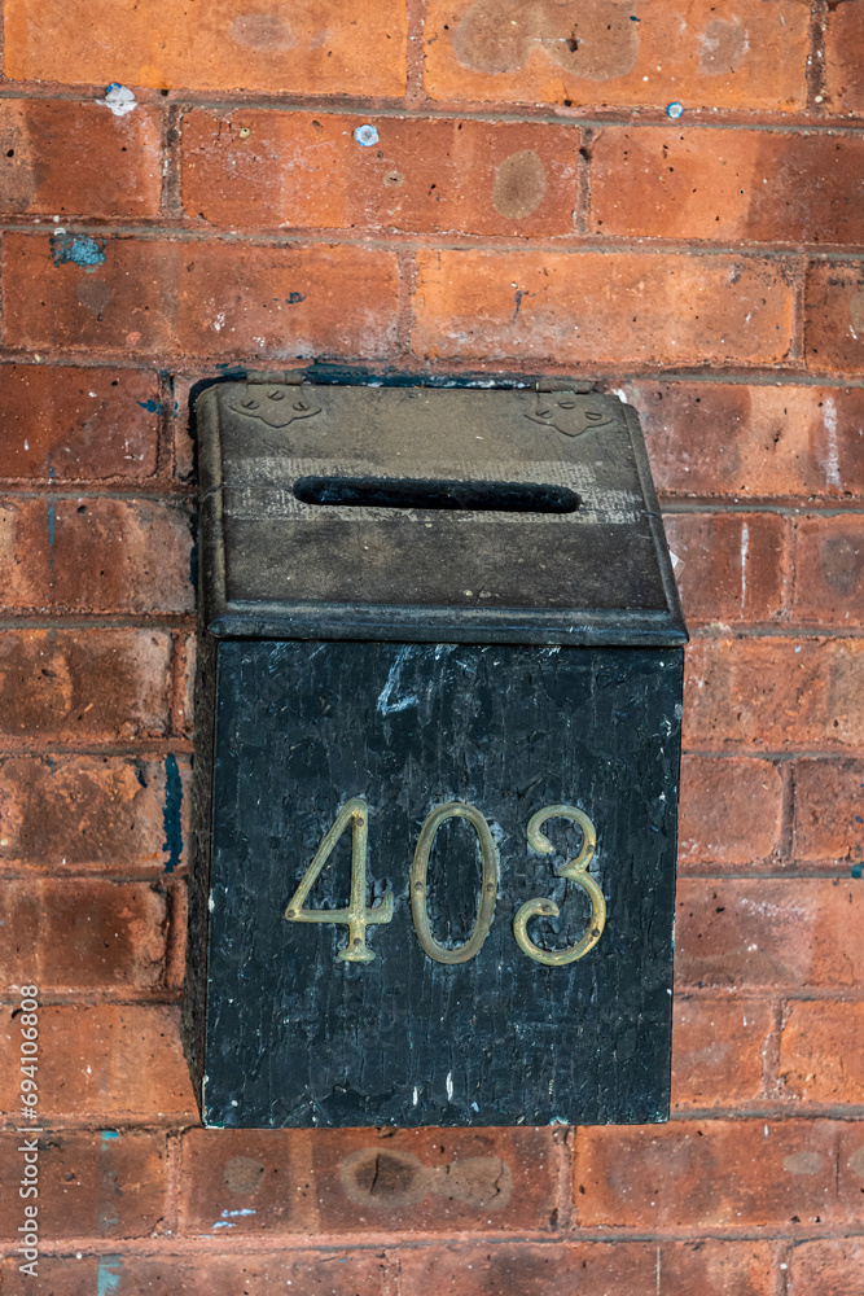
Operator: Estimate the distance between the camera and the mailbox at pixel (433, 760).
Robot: 66.7cm
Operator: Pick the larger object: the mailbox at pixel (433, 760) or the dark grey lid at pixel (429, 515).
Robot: The mailbox
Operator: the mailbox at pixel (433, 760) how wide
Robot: 22.3cm
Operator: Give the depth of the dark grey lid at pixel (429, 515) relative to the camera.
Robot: 68.8cm
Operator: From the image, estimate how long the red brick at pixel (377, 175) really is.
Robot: 21.3cm
